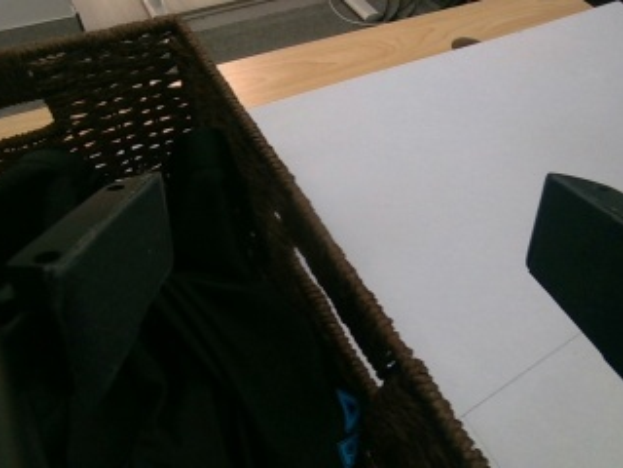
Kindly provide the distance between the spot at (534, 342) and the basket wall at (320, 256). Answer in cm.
19.0 centimeters

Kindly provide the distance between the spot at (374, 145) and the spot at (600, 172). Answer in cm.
20.8 centimeters

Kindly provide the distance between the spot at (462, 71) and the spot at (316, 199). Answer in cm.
23.8 centimeters

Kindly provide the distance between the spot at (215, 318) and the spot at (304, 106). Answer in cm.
24.6 centimeters

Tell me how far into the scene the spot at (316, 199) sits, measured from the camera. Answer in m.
0.330 meters

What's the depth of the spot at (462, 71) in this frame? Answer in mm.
438 millimeters

